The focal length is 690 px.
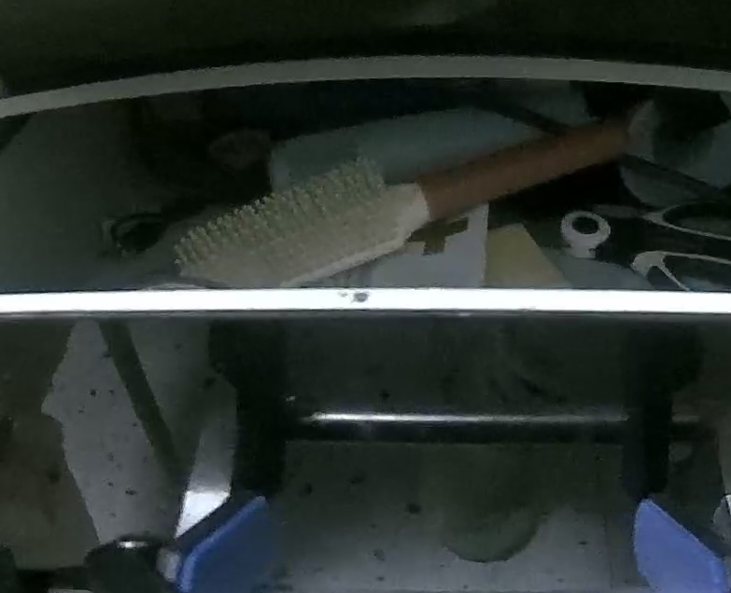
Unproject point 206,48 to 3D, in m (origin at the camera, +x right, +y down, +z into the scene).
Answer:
(-0.045, -0.068, 0.179)

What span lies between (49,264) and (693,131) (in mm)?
326

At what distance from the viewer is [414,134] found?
349mm

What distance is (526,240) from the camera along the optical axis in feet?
1.04

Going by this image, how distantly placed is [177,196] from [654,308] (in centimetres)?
33.3

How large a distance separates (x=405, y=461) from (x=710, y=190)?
0.914ft

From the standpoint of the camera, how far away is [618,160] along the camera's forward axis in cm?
33.2

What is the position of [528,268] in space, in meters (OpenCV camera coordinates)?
(0.072, -0.013, 0.302)

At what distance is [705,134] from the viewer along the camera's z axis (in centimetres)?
32.4

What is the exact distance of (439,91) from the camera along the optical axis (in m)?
0.38

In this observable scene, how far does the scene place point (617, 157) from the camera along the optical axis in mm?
329

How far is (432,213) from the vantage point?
307mm

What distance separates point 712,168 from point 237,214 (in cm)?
24.8

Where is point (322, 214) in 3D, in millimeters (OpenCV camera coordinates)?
(-20, -36, 309)

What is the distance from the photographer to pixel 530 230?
32.5cm

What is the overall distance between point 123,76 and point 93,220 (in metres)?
0.19

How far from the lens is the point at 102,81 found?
184 mm
